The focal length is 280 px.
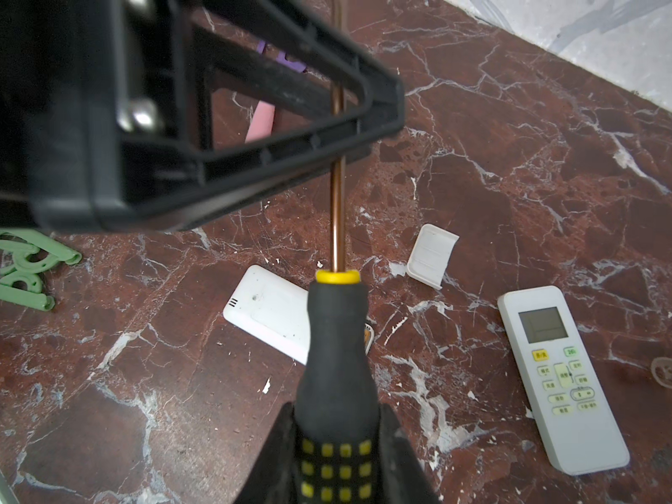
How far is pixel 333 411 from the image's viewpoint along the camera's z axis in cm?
7.3

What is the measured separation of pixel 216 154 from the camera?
2.49 inches

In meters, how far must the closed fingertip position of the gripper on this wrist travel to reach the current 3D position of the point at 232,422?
0.18

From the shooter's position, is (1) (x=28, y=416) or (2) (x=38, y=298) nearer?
(1) (x=28, y=416)

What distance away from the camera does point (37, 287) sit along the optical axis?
26.8cm

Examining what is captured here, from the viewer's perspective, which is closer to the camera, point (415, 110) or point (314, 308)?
point (314, 308)

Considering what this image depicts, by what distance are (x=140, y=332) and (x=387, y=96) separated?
285 mm

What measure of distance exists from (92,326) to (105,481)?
0.399 feet

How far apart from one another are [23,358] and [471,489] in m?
0.40

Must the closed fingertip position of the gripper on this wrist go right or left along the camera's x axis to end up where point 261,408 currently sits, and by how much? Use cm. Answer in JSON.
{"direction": "left", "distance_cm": 6.1}

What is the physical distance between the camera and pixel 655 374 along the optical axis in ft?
0.76

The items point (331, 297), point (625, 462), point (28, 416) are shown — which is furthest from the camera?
point (28, 416)

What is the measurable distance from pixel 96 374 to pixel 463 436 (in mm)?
319

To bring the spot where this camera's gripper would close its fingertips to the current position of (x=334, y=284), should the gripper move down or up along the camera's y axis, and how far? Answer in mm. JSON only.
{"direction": "up", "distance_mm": 42}

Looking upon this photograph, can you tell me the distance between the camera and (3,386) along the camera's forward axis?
244 millimetres

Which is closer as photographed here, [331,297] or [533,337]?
[331,297]

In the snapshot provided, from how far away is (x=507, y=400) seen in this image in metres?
0.24

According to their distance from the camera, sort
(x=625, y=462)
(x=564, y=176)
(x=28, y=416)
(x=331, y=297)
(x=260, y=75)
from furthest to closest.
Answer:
(x=564, y=176)
(x=28, y=416)
(x=625, y=462)
(x=260, y=75)
(x=331, y=297)

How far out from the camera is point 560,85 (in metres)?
0.37

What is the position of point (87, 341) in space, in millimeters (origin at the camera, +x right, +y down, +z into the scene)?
(-228, 77, 258)

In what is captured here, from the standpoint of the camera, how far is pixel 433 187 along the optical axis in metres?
0.32

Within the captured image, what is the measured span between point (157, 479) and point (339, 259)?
0.839 feet

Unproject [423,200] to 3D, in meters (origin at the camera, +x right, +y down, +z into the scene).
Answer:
(0.095, -0.053, 0.310)

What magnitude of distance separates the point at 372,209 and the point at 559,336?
0.20 m

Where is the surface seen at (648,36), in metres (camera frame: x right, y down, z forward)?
(0.379, -0.245, 0.352)

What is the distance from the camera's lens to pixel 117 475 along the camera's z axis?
222 mm

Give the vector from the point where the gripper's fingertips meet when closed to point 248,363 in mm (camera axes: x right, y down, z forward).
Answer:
(-76, 42, 158)
